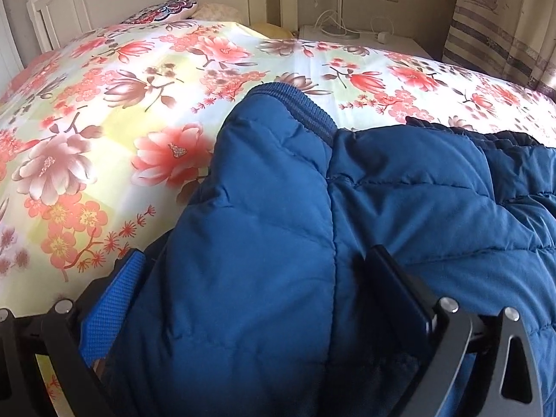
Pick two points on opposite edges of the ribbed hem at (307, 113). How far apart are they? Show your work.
Physical size ~ 5.9 cm
Endpoints: (258, 85), (336, 130)
Size in the image = sqrt((336 - 258)**2 + (130 - 85)**2) = 90 px
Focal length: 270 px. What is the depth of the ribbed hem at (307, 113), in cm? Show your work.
Distance from the camera = focal length * physical size / size in the image = 270 * 5.9 / 90 = 17.7 cm
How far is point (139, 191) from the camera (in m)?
0.20
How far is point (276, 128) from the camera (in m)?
0.14
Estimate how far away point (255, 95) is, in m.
0.16
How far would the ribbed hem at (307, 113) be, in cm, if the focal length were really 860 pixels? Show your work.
Distance from the camera = focal length * physical size / size in the image = 860 * 5.9 / 90 = 56.4 cm
